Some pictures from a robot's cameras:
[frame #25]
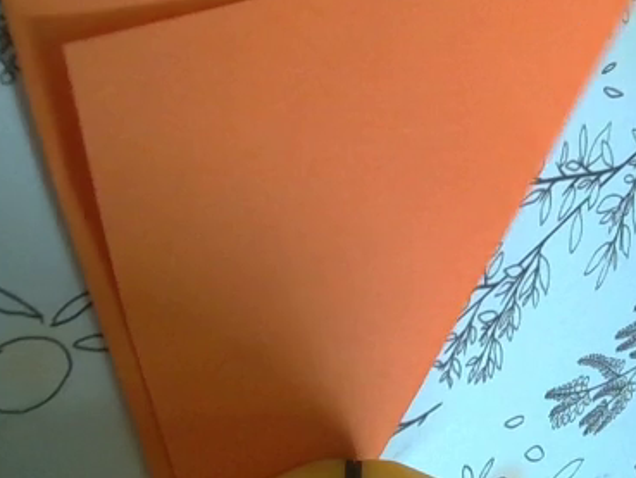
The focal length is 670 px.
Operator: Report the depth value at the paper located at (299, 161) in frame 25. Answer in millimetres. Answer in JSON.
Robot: {"estimate_mm": 76}
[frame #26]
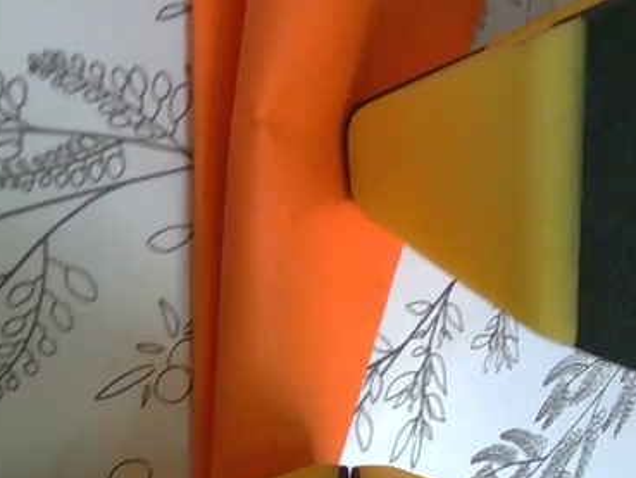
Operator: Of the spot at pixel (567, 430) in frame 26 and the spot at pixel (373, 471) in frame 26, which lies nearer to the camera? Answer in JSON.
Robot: {"estimate": "spot at pixel (373, 471) in frame 26"}
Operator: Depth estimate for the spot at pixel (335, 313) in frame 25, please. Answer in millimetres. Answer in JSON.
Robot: {"estimate_mm": 85}
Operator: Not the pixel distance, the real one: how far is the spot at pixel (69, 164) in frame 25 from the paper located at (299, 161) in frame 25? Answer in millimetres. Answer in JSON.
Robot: {"estimate_mm": 25}
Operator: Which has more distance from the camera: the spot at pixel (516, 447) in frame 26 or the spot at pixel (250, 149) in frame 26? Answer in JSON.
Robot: {"estimate": "spot at pixel (516, 447) in frame 26"}
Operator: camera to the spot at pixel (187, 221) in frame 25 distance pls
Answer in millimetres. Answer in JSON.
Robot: {"estimate_mm": 70}
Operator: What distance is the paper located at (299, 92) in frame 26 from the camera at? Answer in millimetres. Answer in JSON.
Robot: {"estimate_mm": 86}
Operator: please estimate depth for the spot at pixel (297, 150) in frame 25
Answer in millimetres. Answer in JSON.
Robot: {"estimate_mm": 76}
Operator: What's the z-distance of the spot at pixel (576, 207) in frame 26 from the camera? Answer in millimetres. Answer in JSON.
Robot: {"estimate_mm": 69}
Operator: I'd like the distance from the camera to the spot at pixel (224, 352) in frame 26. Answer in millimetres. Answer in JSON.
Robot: {"estimate_mm": 88}
